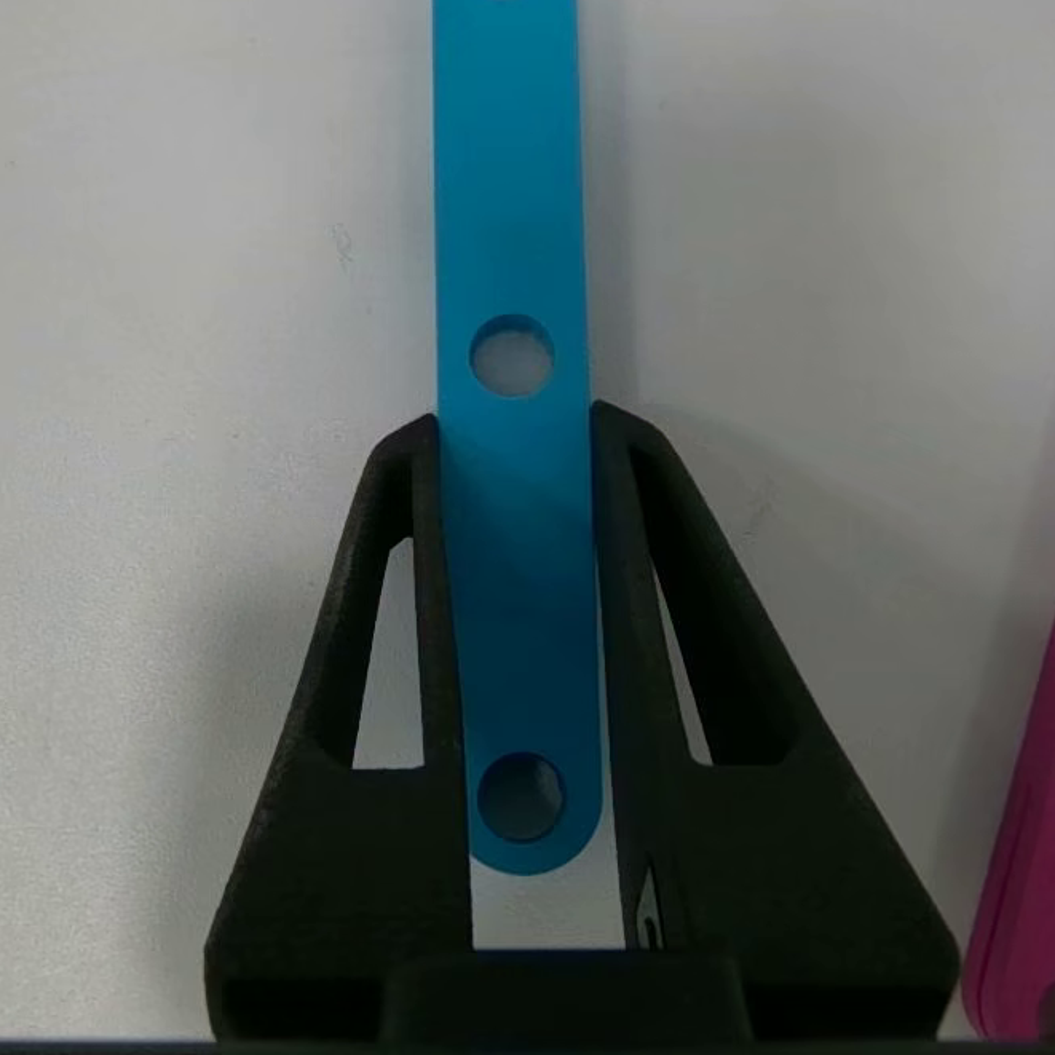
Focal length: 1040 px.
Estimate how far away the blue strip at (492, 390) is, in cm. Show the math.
True size ~ 1.7 cm
Edges: (438, 392), (588, 387)
Size in the image = sqrt((588 - 438)**2 + (392 - 387)**2) = 150 px
Depth = focal length * true size / size in the image = 1040 * 1.7 / 150 = 11.8 cm
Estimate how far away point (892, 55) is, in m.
0.13
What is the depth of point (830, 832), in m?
0.08
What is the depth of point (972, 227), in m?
0.13
